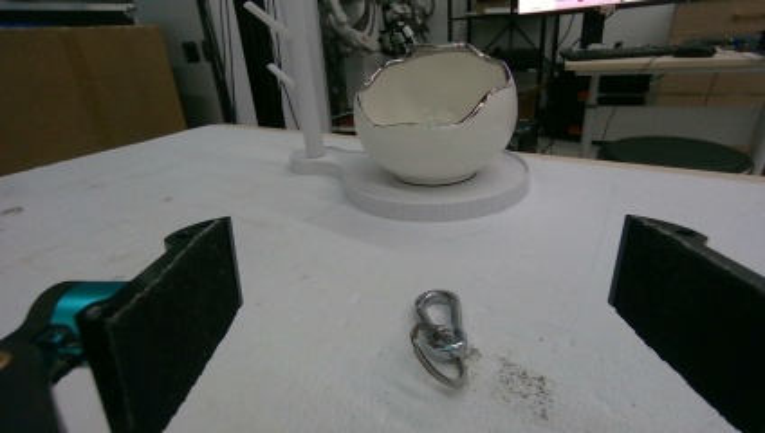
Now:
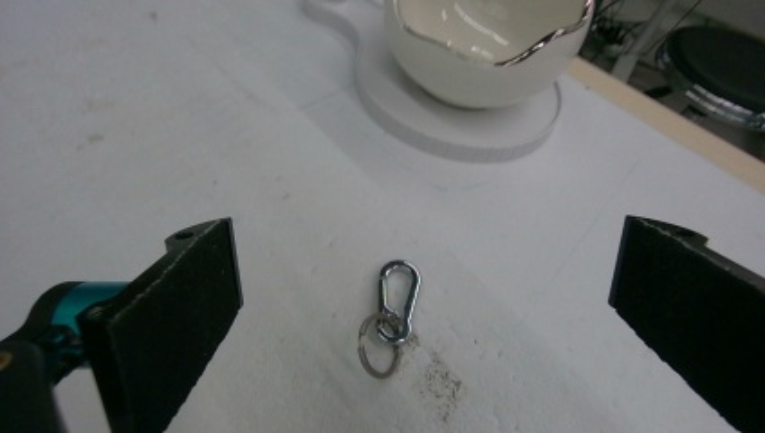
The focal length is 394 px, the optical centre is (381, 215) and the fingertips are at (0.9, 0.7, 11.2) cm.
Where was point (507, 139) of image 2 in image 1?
[493, 191]
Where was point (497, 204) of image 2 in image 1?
[506, 238]
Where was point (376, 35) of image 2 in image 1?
[356, 163]
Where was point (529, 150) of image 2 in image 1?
[516, 199]
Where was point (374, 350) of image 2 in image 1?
[436, 365]
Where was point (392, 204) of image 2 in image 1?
[408, 259]
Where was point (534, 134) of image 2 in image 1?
[515, 182]
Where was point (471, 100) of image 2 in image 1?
[448, 166]
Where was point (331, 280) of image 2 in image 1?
[367, 324]
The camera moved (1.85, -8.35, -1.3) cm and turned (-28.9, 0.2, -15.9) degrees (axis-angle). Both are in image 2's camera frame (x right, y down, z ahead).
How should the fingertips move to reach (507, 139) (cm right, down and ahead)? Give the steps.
In image 1: (493, 191)
Lens distortion: small
Without the rotation = (493, 191) rotated by (28.9, -0.2, 15.9) degrees = (542, 9)
Disparity in y = 9 - 139 = -130 px
Pixels from centre = 9 - 215 = -206 px
Depth = (focal length * move down - pixels from centre * move ahead) / disparity = (394 * (-8.35) - (-206) * (-1.3)) / (-130) = (-3289.9 - 267.8) / (-130) = -3557.7 / (-130) = 27.4 cm
Right of the camera = (x - centre x) * depth / focal length = (507 - 381) * 27.4 / 394 = 8.8 cm
Down from the camera = (y - centre y) * depth / focal length = (139 - 215) * 27.4 / 394 = -5.3 cm
Offset = (right, down, depth) - fingertips = (8.8, -5.3, 27.4) - (0.9, 0.7, 11.2) = (7.9, -6.0, 16.2) cm
Between the fingers? no
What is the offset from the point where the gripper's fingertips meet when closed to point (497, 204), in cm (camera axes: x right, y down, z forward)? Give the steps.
In image 1: (506, 238)
Lens distortion: small
Without the rotation = (506, 238) rotated by (28.9, -0.2, 15.9) degrees = (532, 68)
Disparity in y = 68 - 204 = -136 px
Pixels from centre = 68 - 215 = -147 px
Depth = (focal length * move down - pixels from centre * move ahead) / disparity = (394 * (-8.35) - (-147) * (-1.3)) / (-136) = (-3289.9 - 191.1) / (-136) = -3481 / (-136) = 25.6 cm
Right of the camera = (x - centre x) * depth / focal length = (497 - 381) * 25.6 / 394 = 7.5 cm
Down from the camera = (y - centre y) * depth / focal length = (204 - 215) * 25.6 / 394 = -0.7 cm
Offset = (right, down, depth) - fingertips = (7.5, -0.7, 25.6) - (0.9, 0.7, 11.2) = (6.6, -1.4, 14.4) cm
Between the fingers? no
